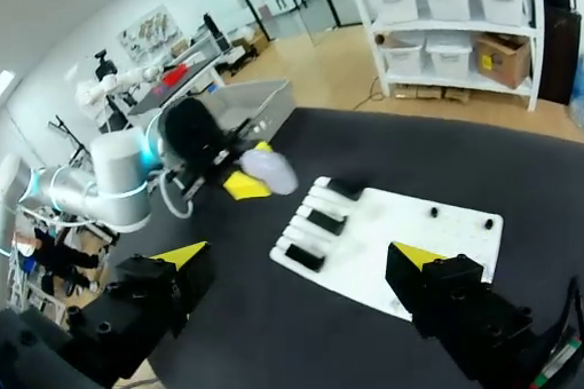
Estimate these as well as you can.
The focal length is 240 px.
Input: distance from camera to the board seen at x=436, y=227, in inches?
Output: Roughly 10.7in.
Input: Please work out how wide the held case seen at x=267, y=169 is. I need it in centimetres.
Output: Probably around 3.1cm.
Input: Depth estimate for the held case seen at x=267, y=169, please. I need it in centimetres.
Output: Depth: 21.5cm.
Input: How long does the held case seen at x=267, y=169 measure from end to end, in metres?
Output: close to 0.058m
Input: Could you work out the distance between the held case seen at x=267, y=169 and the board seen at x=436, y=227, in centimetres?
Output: approx 22.3cm
